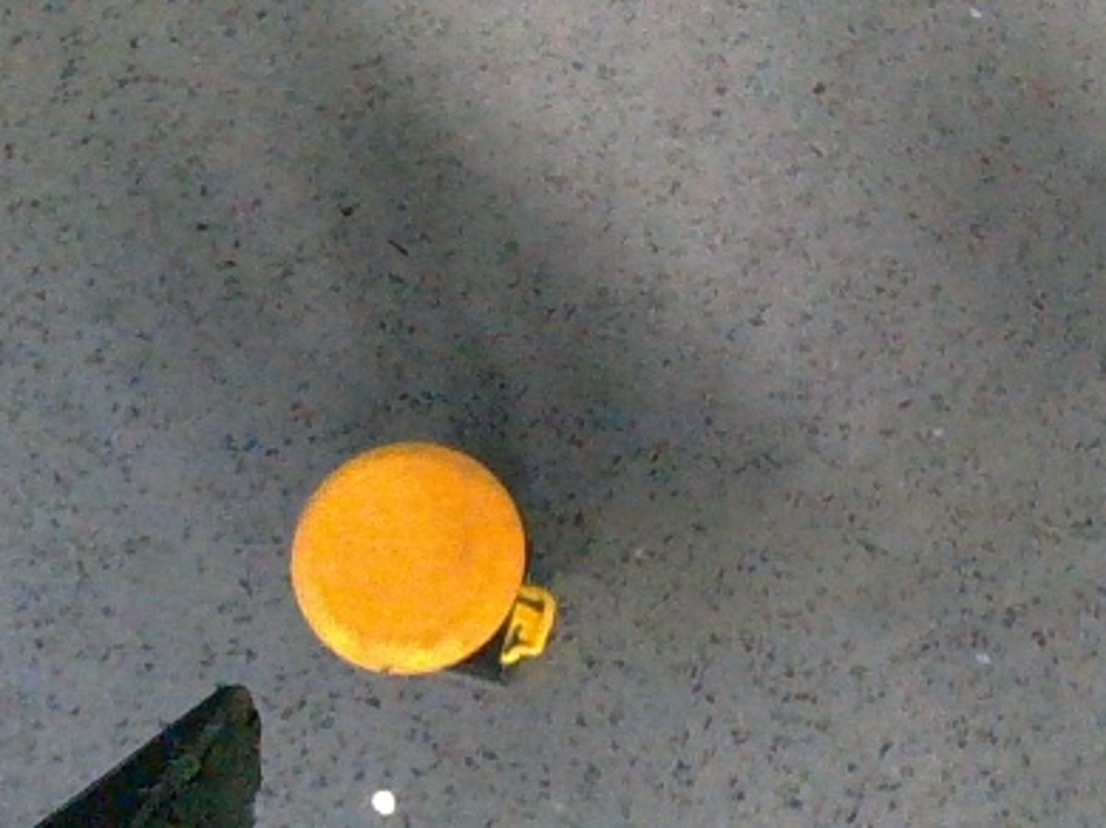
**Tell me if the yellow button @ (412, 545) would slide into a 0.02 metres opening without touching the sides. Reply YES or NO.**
NO

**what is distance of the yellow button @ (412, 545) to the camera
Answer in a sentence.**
The range from the camera to the yellow button @ (412, 545) is 184 millimetres.

